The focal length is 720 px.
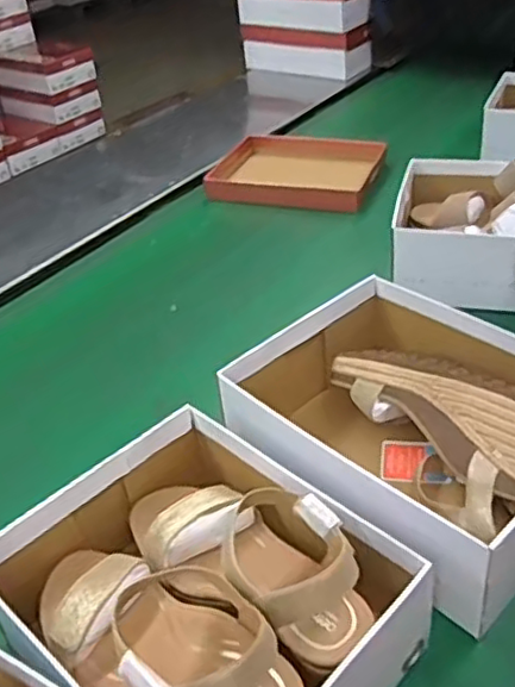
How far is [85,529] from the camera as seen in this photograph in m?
0.61

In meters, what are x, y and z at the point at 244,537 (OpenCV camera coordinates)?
(-0.009, 0.161, 0.615)

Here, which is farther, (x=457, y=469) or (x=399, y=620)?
(x=457, y=469)

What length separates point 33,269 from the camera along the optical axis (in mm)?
1110

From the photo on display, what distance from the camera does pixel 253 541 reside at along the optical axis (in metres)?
0.61

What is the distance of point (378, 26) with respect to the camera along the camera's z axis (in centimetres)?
173.2

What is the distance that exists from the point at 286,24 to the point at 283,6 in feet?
0.14

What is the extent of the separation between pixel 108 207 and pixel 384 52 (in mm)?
939

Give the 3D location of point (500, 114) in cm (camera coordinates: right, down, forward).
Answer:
(42.5, -40.0, 121.3)

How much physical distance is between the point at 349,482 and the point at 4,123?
2496mm

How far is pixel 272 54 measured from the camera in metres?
1.82

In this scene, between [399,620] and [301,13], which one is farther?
[301,13]

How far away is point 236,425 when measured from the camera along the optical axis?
68.8 cm

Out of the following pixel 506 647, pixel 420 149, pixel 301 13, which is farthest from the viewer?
pixel 301 13

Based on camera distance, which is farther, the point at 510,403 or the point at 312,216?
the point at 312,216

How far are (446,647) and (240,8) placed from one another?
1.67 m

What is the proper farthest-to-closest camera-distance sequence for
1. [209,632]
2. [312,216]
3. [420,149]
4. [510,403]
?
[420,149], [312,216], [510,403], [209,632]

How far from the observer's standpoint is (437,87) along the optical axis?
5.305 feet

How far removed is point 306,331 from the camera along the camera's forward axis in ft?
2.42

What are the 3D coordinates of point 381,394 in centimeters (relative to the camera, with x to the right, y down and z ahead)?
(12.2, 4.9, 70.1)

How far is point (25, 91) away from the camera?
2.69 meters

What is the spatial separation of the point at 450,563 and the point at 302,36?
151.8cm

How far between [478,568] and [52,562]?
32.6 centimetres
